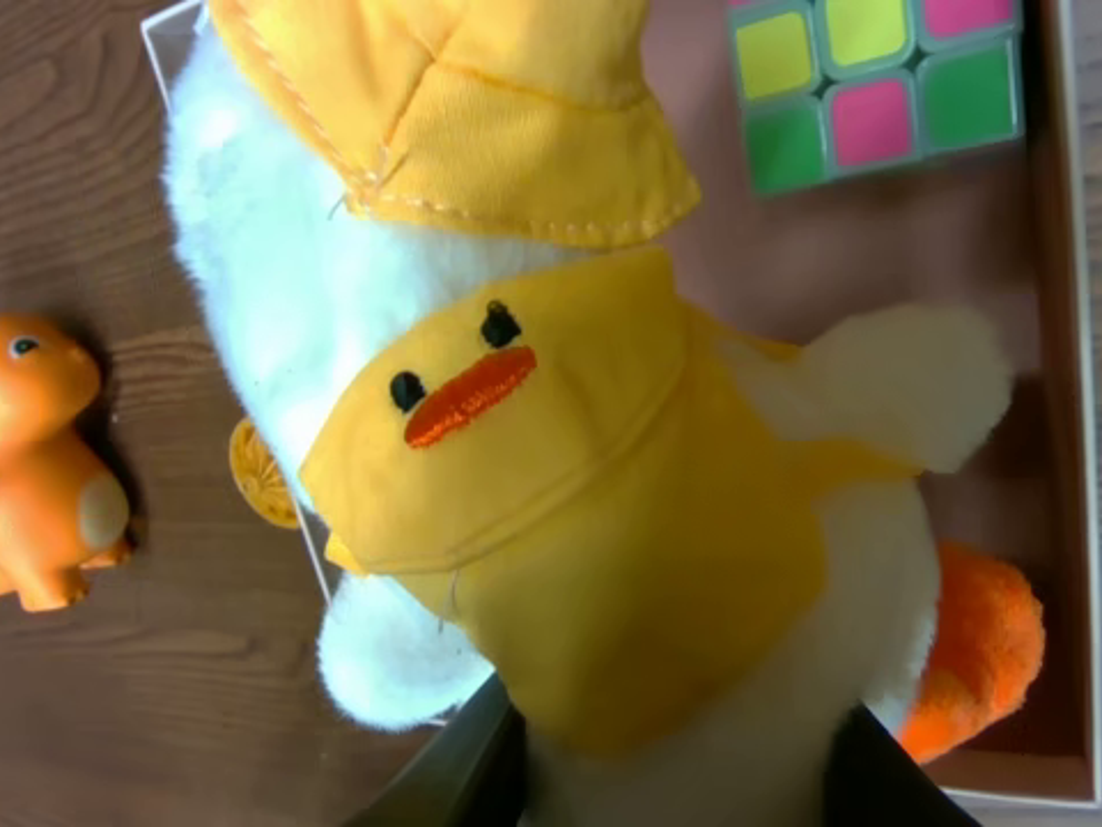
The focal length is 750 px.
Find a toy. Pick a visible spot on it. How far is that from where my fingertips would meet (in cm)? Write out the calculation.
Where the fingertips would meet: pixel (655, 684), depth ≈ 9.5 cm
Toy: pixel (28, 495), depth ≈ 34.0 cm
Ahead = object depth − fingertip depth = 34.0 − 9.5 = 24.5 cm
Right of the fingertips ≈ -29.0 cm
Down from the fingertips ≈ 0.4 cm
Straight-line distance = √(ahead² + right² + down²) = √(24.5² + (-29.0)² + 0.4²) = 38.0 cm
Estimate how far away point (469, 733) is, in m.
0.07
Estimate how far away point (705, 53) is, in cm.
21.4
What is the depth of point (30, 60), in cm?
32.5
